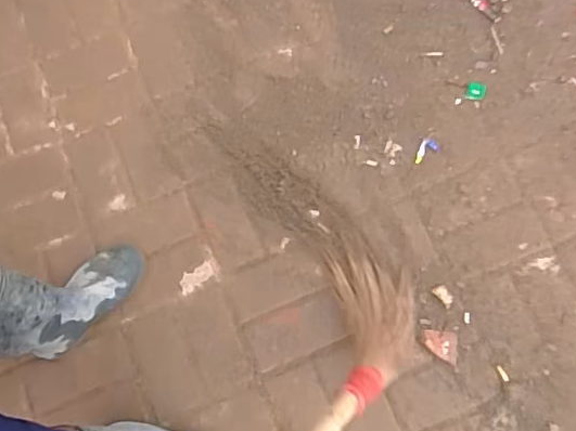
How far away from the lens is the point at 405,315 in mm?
1095

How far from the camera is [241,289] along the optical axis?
48.03 inches

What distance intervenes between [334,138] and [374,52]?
23.2 cm

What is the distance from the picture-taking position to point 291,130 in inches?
51.10

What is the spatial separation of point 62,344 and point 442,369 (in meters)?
0.72

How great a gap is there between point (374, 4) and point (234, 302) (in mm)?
751

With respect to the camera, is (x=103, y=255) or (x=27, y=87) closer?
(x=103, y=255)

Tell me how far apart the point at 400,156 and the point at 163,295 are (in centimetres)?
57.1

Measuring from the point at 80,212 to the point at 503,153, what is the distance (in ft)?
2.98

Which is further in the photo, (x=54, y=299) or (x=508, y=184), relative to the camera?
(x=508, y=184)

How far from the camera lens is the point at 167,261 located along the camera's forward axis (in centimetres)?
124.3

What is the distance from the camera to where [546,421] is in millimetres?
1113

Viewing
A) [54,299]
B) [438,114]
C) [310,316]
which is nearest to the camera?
[54,299]

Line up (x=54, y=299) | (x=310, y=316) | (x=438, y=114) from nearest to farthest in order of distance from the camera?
(x=54, y=299) < (x=310, y=316) < (x=438, y=114)

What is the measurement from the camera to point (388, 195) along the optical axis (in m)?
1.25

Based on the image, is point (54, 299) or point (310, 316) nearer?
point (54, 299)

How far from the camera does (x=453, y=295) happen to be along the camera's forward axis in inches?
46.59

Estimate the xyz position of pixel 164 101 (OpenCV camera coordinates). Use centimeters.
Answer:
(-27.3, -25.3, 134.3)

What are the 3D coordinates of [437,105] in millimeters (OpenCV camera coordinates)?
(326, -240, 1302)

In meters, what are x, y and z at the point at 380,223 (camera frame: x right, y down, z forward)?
(0.189, 0.017, 1.225)

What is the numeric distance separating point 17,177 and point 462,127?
96.0cm

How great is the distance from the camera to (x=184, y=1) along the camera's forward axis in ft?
4.64

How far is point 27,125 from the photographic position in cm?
133.9
